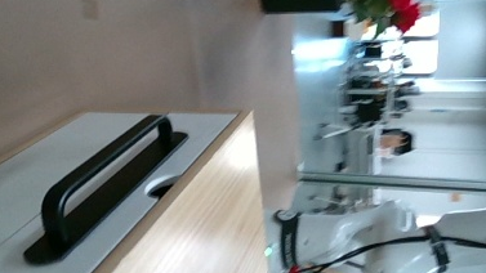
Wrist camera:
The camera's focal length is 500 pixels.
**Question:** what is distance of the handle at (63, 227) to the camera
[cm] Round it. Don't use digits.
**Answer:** Thirty-two centimetres

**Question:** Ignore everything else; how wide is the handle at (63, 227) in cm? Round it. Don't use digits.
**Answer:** Four centimetres

